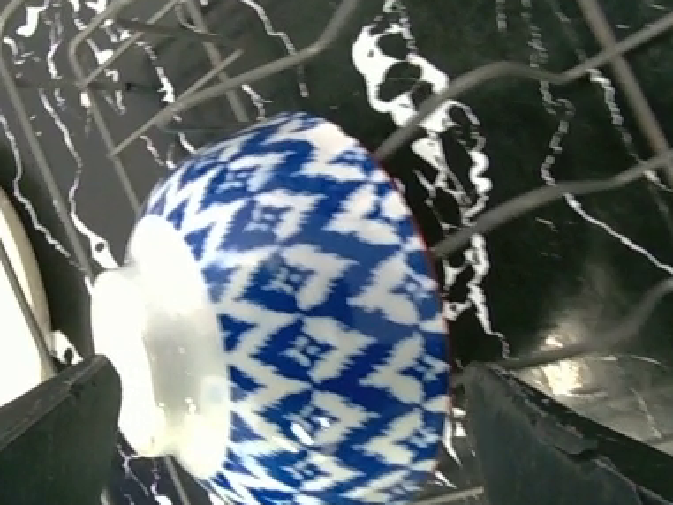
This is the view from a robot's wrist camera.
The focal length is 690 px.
[INFO] farther from camera (point column 317, row 263 vs point column 507, row 424): point column 317, row 263
[INFO] camera-to-point column 539, row 7 distance: 21cm
[INFO] camera distance difference point column 126, row 120 vs point column 354, row 271: 14cm
[INFO] more remote of point column 253, row 343 and point column 608, row 369: point column 608, row 369
[INFO] 3D distance between point column 126, row 120 and point column 507, row 424: 23cm
